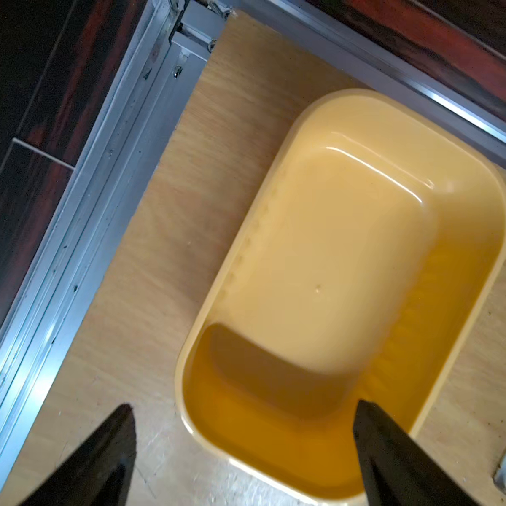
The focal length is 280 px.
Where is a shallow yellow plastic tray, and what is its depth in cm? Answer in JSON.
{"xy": [364, 260], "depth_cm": 25.6}
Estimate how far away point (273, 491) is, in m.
0.261
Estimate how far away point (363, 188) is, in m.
0.253
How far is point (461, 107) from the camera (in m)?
0.252
